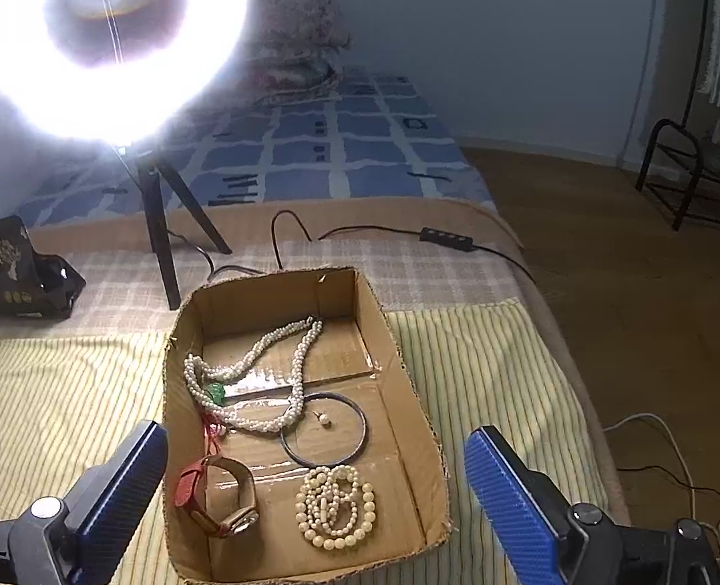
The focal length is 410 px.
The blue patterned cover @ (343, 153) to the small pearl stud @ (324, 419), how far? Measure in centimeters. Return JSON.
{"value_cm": 59.6}
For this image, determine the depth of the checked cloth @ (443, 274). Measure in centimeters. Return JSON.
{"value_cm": 48.1}
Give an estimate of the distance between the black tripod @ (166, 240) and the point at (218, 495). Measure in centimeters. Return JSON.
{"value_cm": 28.0}
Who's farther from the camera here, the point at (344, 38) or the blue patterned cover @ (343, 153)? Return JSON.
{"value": "point at (344, 38)"}
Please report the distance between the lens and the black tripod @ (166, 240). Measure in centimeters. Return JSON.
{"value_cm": 41.7}
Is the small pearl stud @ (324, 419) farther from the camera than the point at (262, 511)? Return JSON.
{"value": true}
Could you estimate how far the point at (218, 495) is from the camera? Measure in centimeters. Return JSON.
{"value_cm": 26.8}
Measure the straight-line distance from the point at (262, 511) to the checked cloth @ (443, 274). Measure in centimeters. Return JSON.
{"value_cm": 33.0}
